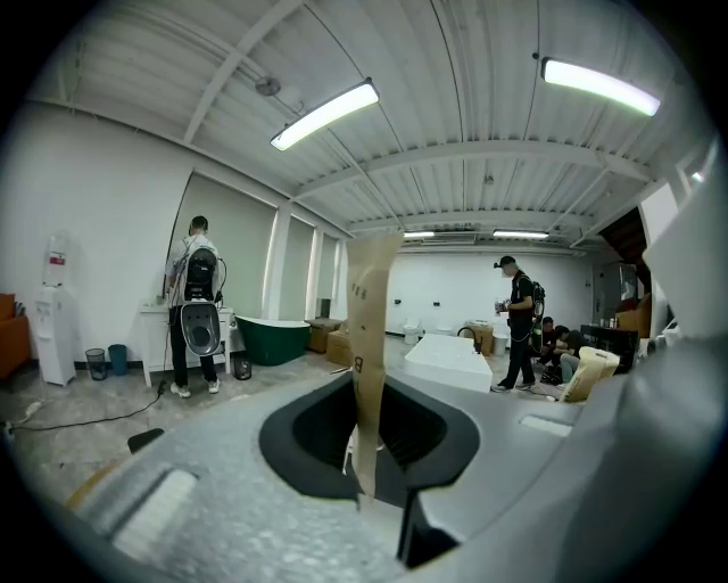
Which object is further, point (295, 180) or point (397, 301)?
point (397, 301)

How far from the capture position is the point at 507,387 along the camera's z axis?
1712mm

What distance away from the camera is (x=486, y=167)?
5.842ft

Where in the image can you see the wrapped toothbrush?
(371, 342)

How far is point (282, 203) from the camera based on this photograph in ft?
9.47

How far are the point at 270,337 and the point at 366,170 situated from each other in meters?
2.64

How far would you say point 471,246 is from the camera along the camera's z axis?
12.659ft

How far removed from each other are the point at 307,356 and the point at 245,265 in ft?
6.07

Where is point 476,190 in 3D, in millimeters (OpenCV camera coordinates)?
(1884, -1626, 2315)

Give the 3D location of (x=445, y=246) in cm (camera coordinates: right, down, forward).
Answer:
(217.0, -110.9, 416.7)

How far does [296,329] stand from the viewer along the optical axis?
2.58 m

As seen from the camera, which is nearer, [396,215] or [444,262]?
[396,215]

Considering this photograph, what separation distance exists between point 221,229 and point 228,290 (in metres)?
0.94

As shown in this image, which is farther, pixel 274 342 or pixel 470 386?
pixel 274 342

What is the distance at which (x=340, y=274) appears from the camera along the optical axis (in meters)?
4.52

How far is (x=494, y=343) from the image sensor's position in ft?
10.68

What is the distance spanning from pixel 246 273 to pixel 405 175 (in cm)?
297.7

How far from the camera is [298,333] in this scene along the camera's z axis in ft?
8.69
